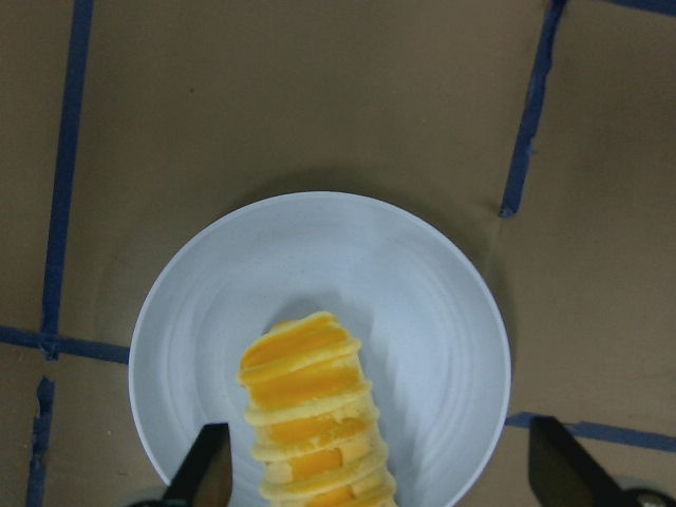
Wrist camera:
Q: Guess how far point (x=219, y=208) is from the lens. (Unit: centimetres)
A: Approximately 27.0 centimetres
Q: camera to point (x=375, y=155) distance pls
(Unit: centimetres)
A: Approximately 26.6 centimetres
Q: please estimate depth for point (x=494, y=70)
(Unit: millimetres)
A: Approximately 260 millimetres
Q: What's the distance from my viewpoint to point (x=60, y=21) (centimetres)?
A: Approximately 25.6 centimetres
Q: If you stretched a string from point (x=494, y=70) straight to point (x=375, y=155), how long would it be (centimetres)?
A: Approximately 7.7 centimetres
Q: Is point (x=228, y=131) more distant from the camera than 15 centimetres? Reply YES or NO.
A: YES
